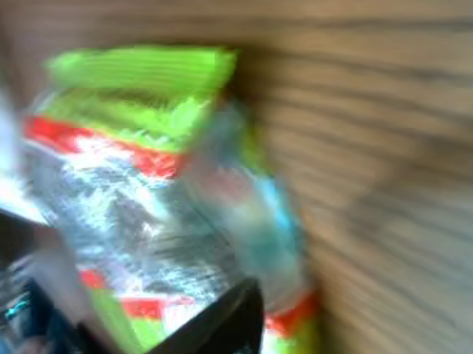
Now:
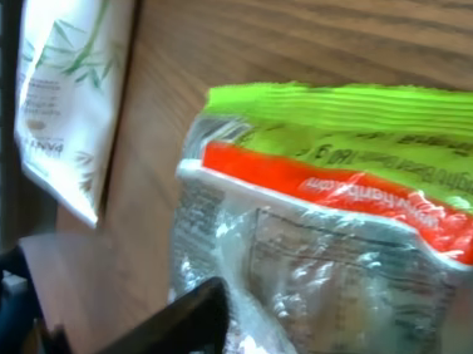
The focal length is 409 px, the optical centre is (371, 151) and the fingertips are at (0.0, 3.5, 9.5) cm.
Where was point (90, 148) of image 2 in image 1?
[9, 162]
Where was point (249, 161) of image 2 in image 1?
[46, 126]
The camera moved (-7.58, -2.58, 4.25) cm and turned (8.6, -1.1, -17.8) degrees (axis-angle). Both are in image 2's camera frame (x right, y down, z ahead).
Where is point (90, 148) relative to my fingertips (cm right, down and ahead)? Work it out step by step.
Match in image 1: (9, 162)
Lens distortion: small
Corrected for the turn = (9, 162) rotated by (-8.6, 1.1, 17.8) degrees = (29, 114)
Parallax in x = 29 - 90 = -61 px
Pixels from centre = 29 - 371 = -342 px
Depth = (focal length × move right - pixels from centre × move ahead) / parallax = (409 × (-7.58) - (-342) × 4.25) / (-61) = (-3100.22 - (-1453.5)) / (-61) = -1646.72 / (-61) = 27.0 cm
Right of the camera ≈ -18.8 cm
Down from the camera ≈ -0.2 cm
Offset = (right, down, depth) - fingertips = (-18.8, -0.2, 27.0) - (0.0, 3.5, 9.5) = (-18.8, -3.7, 17.5) cm
Between the fingers? no
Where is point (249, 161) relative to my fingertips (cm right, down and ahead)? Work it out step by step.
Match in image 1: (46, 126)
Lens distortion: small
Corrected for the turn = (46, 126) rotated by (-8.6, 1.1, 17.8) degrees = (77, 92)
Parallax in x = 77 - 249 = -172 px
Pixels from centre = 77 - 371 = -294 px
Depth = (focal length × move right - pixels from centre × move ahead) / parallax = (409 × (-7.58) - (-294) × 4.25) / (-172) = (-3100.22 - (-1249.5)) / (-172) = -1850.72 / (-172) = 10.8 cm
Right of the camera = (x - centre x) × depth / focal length = (249 - 371) × 10.8 / 409 = -3.2 cm
Down from the camera = (y - centre y) × depth / focal length = (161 - 151) × 10.8 / 409 = 0.3 cm
Offset = (right, down, depth) - fingertips = (-3.2, 0.3, 10.8) - (0.0, 3.5, 9.5) = (-3.2, -3.2, 1.3) cm
Between the fingers? no
